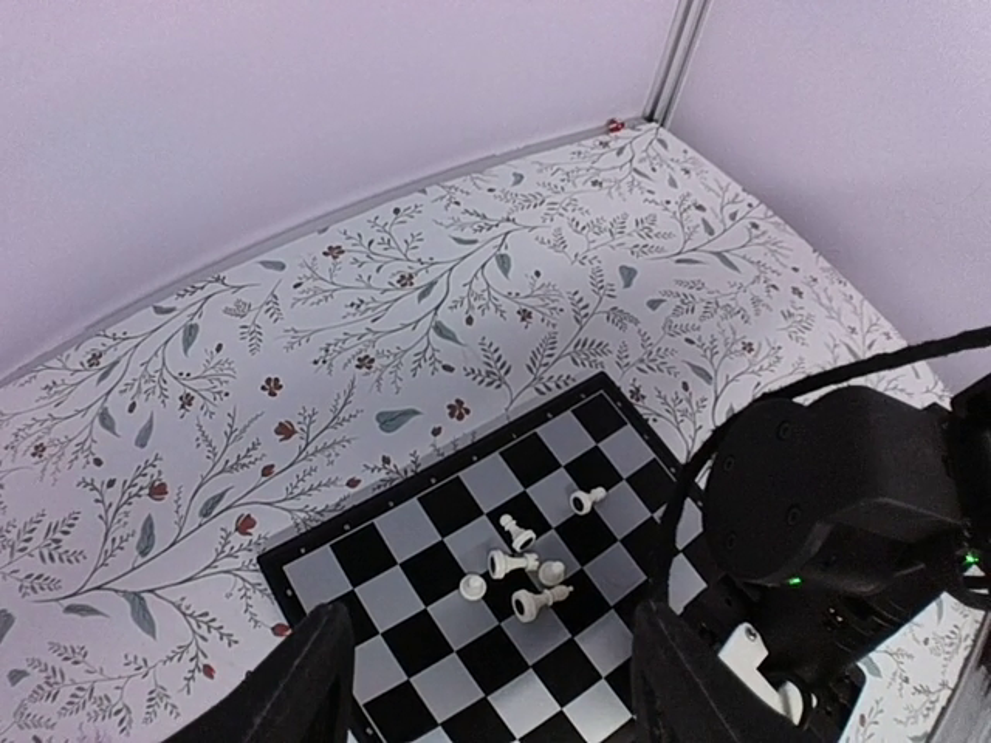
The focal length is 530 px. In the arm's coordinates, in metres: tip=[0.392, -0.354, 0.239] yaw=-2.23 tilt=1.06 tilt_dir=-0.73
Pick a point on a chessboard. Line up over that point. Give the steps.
Chessboard: pixel (452, 669)
Where the gripper would land: (443, 668)
Gap right in the picture ≈ 0.006 m
Gap up in the picture ≈ -0.001 m
Picture right, in the arm's axes = (cos(yaw), sin(yaw)) = (cos(-2.23), sin(-2.23)) = (-0.612, -0.790)
Picture up, in the arm's axes = (-sin(yaw), cos(yaw)) = (0.790, -0.612)
Move = gap right × picture right + gap up × picture up = 0.006 × (-0.612, -0.790) + (-0.001) × (0.790, -0.612) = (-0.004, -0.004) m
Target = tip + move = (0.392, -0.354) + (-0.004, -0.004) = (0.388, -0.358) m
Length of the move = √((-0.004)² + (-0.004)²) = 0.006 m
Already lined up (within 0.02 m)? 0.006 < 0.02, so yes
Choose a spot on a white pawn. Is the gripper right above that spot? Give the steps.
White pawn: pixel (528, 604)
Where the gripper would land: (443, 668)
Gap right in the picture ≈ 0.046 m
Gap up in the picture ≈ 0.037 m
Picture right, in the arm's axes = (cos(yaw), sin(yaw)) = (cos(-2.23), sin(-2.23)) = (-0.612, -0.790)
Picture up, in the arm's axes = (-sin(yaw), cos(yaw)) = (0.790, -0.612)
Move = gap right × picture right + gap up × picture up = 0.046 × (-0.612, -0.790) + 0.037 × (0.790, -0.612) = (0.001, -0.059) m
Target = tip + move = (0.392, -0.354) + (0.001, -0.059) = (0.393, -0.413) m
Length of the move = √(0.001² + (-0.059)²) = 0.059 m
Lined up (within 0.02 m)? 0.059 ≥ 0.02, so no
